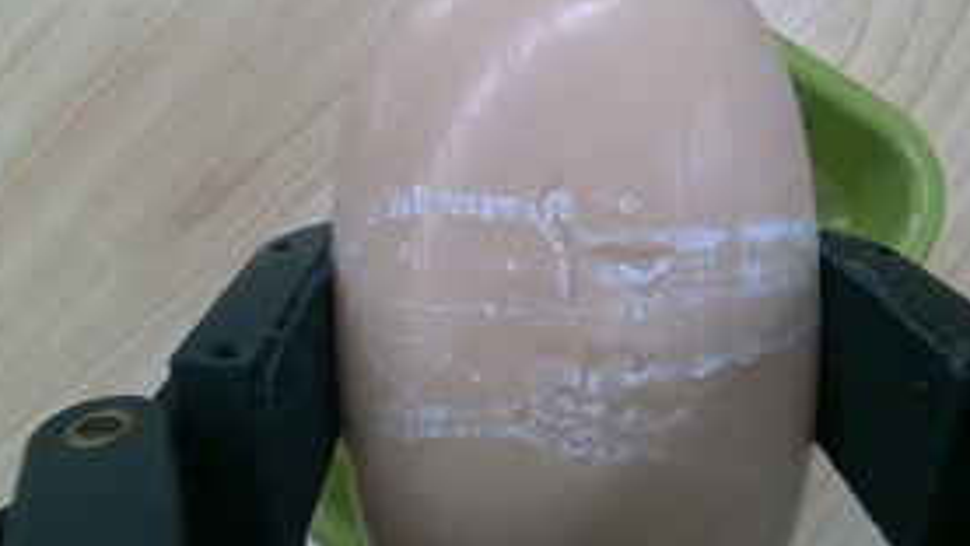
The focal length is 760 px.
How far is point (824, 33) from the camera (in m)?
0.186
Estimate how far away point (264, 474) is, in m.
0.069
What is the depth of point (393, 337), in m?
0.077
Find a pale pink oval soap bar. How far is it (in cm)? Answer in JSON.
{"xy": [579, 236], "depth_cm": 7.3}
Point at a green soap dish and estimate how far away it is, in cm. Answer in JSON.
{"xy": [877, 173], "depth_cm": 14.7}
